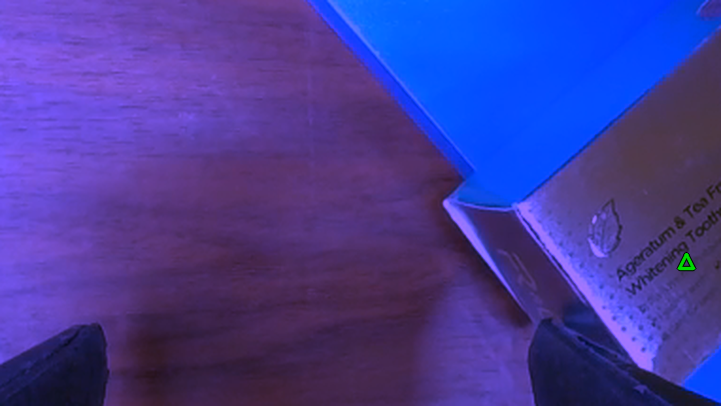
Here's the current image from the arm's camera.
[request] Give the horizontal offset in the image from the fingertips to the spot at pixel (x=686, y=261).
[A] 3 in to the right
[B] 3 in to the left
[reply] [A]
